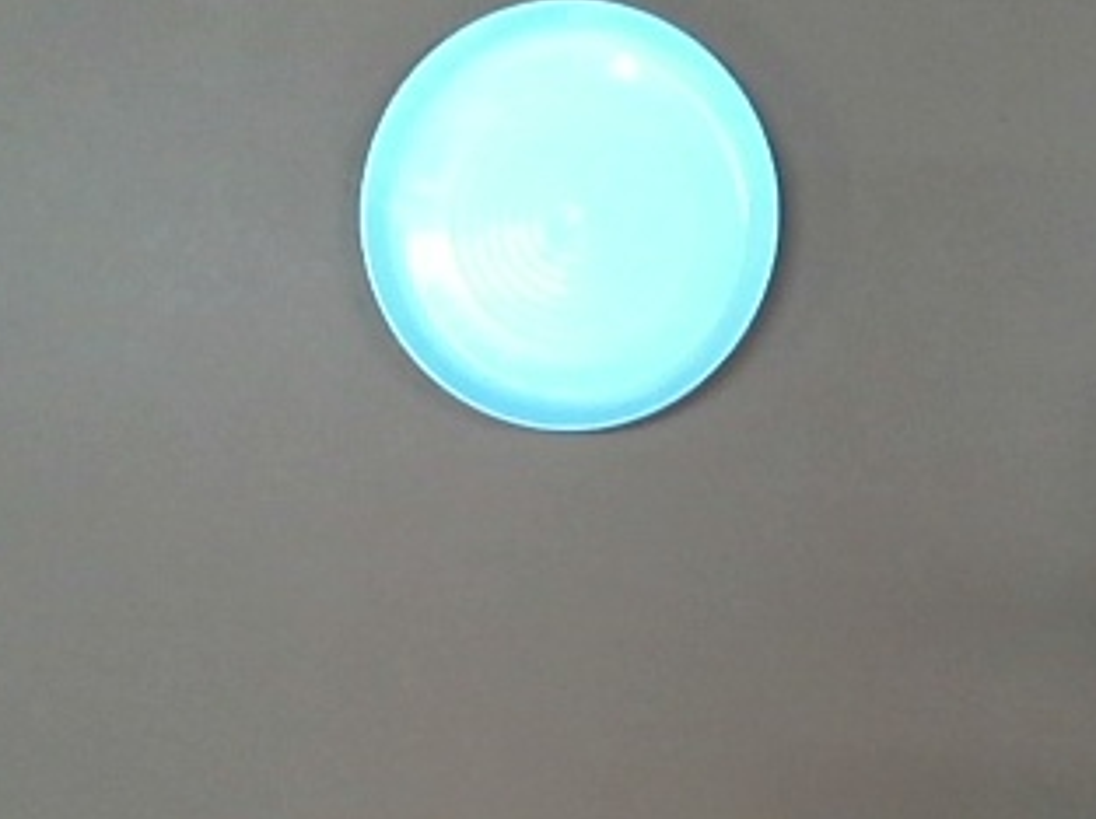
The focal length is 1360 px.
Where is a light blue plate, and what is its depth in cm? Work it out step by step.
Position in the image: (572, 180)
Edge pixels: (362, 213), (779, 213)
Span in pixels = 779 - 362 = 417 px
Real span: about 18.7 cm
Distance = focal length * real span / span in pixels = 1360 * 18.7 / 417 = 61.0 cm
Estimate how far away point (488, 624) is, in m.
0.650
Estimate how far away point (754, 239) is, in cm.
60.2
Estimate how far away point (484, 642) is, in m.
0.651
